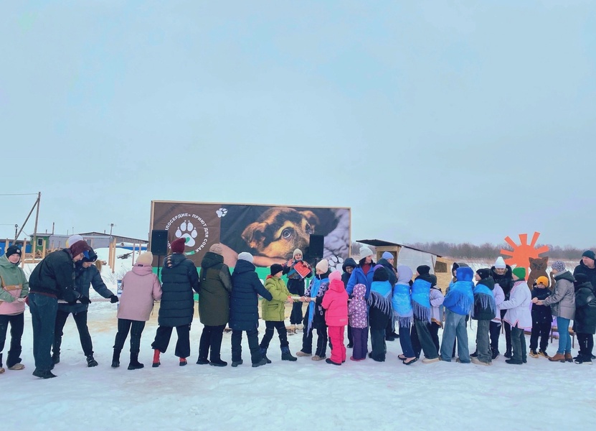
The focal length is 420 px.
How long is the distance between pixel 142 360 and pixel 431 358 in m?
4.01

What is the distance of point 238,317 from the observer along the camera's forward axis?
5.38 metres

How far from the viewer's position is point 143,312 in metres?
5.23

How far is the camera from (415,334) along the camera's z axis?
6152mm

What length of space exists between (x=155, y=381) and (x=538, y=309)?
559 centimetres

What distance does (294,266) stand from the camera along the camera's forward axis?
7887 mm

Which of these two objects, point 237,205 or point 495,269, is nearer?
point 495,269

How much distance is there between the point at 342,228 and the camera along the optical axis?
1205 cm

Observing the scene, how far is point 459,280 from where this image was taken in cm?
595

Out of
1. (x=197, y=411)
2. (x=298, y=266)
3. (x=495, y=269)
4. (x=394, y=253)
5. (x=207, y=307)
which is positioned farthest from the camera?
(x=394, y=253)

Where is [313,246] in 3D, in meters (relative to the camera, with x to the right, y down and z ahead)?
(0.40, 0.79, 10.62)

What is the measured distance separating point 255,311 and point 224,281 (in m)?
0.58

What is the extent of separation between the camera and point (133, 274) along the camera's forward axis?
5.31 meters

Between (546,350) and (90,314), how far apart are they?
31.3 ft

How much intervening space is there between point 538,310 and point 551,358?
691mm

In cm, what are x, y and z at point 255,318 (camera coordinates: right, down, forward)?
(-55, 134, 543)

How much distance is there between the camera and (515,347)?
5.97 m

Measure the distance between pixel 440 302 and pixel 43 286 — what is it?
501 cm

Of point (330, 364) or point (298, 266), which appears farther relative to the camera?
point (298, 266)

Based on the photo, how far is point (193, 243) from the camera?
1175cm

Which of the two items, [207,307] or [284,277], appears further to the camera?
[284,277]

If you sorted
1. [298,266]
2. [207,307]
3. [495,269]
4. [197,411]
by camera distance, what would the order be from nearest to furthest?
[197,411], [207,307], [495,269], [298,266]

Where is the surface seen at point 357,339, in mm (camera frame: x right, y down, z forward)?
(835, 1736, 5871)
